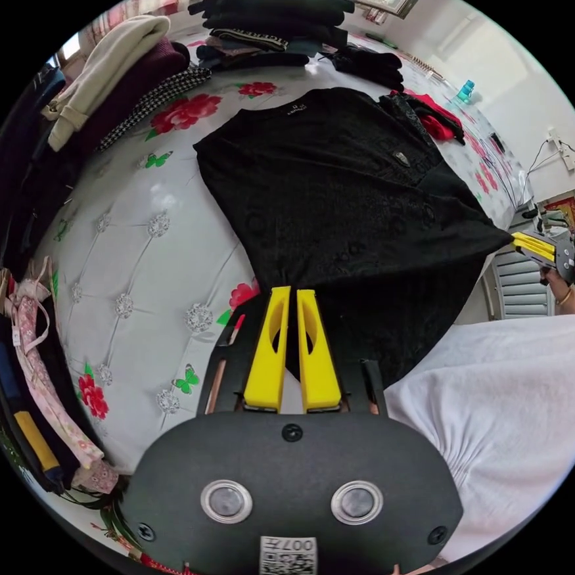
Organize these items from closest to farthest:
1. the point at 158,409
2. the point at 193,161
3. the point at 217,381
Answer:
1. the point at 217,381
2. the point at 158,409
3. the point at 193,161

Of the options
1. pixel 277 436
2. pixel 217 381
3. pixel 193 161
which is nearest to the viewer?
pixel 277 436

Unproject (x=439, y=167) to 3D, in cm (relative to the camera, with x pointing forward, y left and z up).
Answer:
(24.8, -30.4, 24.4)

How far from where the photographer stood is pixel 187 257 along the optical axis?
201 millimetres

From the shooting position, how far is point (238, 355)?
0.076 metres

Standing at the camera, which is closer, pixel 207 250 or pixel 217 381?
pixel 217 381

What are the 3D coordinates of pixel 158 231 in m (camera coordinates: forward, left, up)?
(0.199, 0.167, 0.071)

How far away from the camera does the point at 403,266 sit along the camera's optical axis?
0.691 ft

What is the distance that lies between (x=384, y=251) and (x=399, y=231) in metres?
0.045

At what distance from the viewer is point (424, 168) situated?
24.6cm

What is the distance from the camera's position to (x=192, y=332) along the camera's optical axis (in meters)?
0.193

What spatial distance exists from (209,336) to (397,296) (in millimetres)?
233

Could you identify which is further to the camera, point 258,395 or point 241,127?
point 241,127

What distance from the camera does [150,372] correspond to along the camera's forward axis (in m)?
0.180

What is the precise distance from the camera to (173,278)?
0.197 metres

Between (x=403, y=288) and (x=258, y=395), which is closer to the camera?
(x=258, y=395)

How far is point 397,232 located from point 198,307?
0.272 metres

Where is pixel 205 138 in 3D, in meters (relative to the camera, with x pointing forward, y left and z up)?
(0.198, 0.119, 0.211)

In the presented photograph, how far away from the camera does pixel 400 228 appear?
0.734 ft

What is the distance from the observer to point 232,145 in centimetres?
19.9

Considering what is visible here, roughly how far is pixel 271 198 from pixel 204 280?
0.127m

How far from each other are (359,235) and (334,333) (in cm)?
17.3

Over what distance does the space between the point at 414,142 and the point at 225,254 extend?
1.396 ft
